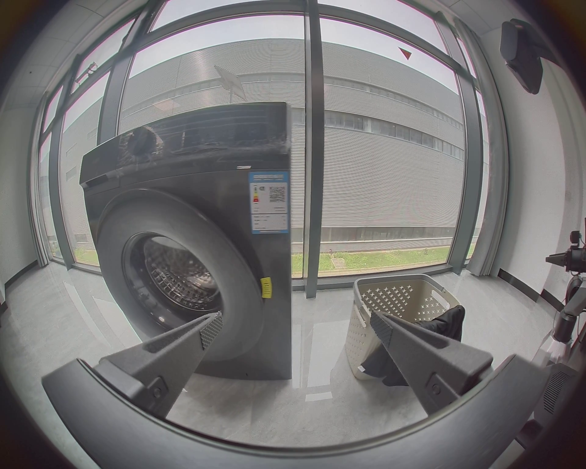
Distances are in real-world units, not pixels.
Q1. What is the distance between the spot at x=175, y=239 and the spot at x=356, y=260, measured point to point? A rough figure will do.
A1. ~108cm.

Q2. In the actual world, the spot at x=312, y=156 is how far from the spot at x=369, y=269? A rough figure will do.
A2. ~90cm.

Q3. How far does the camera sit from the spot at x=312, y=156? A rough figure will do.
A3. ~71cm.

